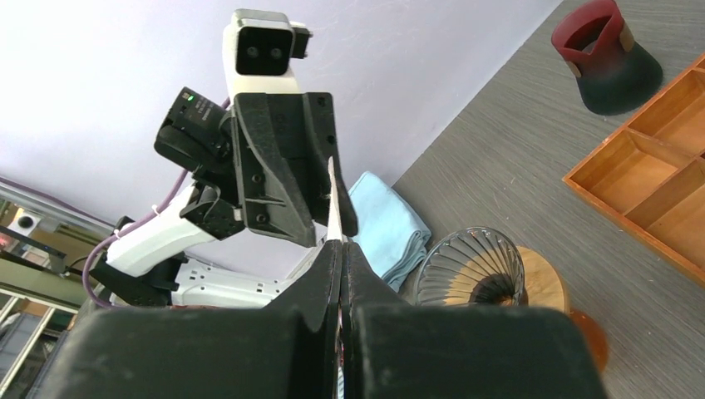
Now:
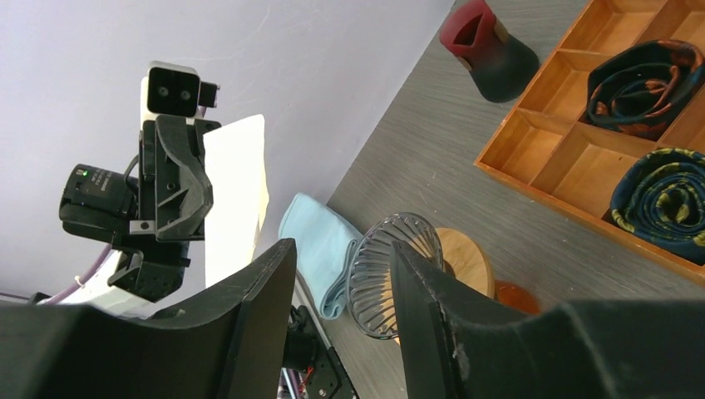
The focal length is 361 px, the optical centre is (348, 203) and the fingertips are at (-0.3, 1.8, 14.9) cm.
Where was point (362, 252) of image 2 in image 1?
[435, 255]
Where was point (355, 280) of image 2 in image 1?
[424, 281]
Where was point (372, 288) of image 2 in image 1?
[440, 292]
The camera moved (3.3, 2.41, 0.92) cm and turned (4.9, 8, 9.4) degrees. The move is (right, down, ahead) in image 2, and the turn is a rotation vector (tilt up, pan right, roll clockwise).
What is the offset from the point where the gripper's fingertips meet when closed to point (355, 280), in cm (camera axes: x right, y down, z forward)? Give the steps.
In image 1: (424, 281)
Lens distortion: small
With the camera's turn undone = (424, 281) rotated by (-4.9, -8, -9.4) degrees = (388, 302)
Shift in x = 388 - 355 = 33 px
Pixels from centre = 388 - 348 = 40 px
Depth = (focal length * move right - pixels from centre * move ahead) / shift = (361 * 3.3 - 40 * 0.92) / 33 = (1191.3 - 36.8) / 33 = 1154.5 / 33 = 35.0 cm
Right of the camera = (x - centre x) * depth / focal length = (355 - 348) * 35.0 / 361 = 0.7 cm
Down from the camera = (y - centre y) * depth / focal length = (280 - 203) * 35.0 / 361 = 7.5 cm
From the fingertips = (right, down, depth) - fingertips = (0.7, 7.5, 35.0) - (-0.3, 1.8, 14.9) = (1.0, 5.7, 20.1) cm
Between the fingers? no
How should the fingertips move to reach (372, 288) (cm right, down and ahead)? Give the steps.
In image 1: (440, 292)
Lens distortion: small
With the camera's turn undone = (440, 292) rotated by (-4.9, -8, -9.4) degrees = (405, 310)
Shift in x = 405 - 372 = 33 px
Pixels from centre = 405 - 348 = 57 px
Depth = (focal length * move right - pixels from centre * move ahead) / shift = (361 * 3.3 - 57 * 0.92) / 33 = (1191.3 - 52.44) / 33 = 1138.86 / 33 = 34.5 cm
Right of the camera = (x - centre x) * depth / focal length = (372 - 348) * 34.5 / 361 = 2.3 cm
Down from the camera = (y - centre y) * depth / focal length = (288 - 203) * 34.5 / 361 = 8.1 cm
From the fingertips = (right, down, depth) - fingertips = (2.3, 8.1, 34.5) - (-0.3, 1.8, 14.9) = (2.6, 6.3, 19.6) cm
Between the fingers? no
